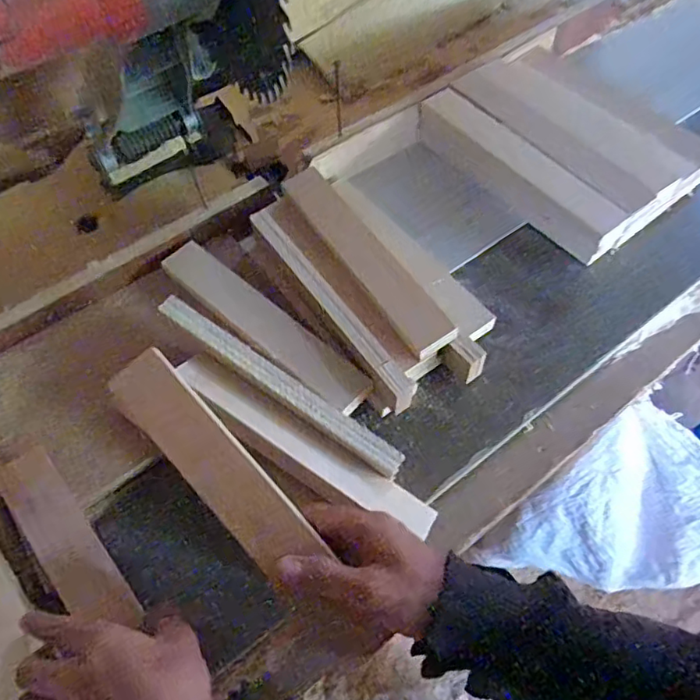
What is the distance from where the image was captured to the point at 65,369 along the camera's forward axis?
1.711 feet

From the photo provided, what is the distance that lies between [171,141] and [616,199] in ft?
1.59

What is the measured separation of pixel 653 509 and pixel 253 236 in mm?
638

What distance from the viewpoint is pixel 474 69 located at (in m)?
0.65

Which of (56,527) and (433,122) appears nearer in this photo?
(56,527)

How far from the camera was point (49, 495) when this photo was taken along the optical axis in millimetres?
439

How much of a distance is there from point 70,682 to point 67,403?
253mm

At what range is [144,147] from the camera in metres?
0.64

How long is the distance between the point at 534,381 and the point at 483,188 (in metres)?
0.22

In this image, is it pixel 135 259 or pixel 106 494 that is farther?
pixel 135 259

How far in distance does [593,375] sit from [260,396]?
1.036 ft

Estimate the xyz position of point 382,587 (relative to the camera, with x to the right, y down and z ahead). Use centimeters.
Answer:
(1.9, 13.7, 32.8)

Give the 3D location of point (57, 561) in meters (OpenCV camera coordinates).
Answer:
(-0.215, 0.155, 0.413)

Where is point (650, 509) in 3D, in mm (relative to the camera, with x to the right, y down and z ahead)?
(411, 219, 785)

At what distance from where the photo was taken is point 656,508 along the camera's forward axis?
2.512 feet

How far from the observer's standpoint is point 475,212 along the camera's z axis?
615 millimetres

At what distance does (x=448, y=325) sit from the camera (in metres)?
0.48

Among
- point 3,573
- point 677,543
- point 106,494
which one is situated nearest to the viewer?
point 3,573

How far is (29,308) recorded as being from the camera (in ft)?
1.75

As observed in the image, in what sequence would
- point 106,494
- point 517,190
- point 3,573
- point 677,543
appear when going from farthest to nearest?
point 677,543
point 517,190
point 106,494
point 3,573

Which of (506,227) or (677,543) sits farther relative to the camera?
(677,543)

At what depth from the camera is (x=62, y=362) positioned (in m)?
0.52

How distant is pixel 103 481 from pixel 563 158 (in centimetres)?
53.0
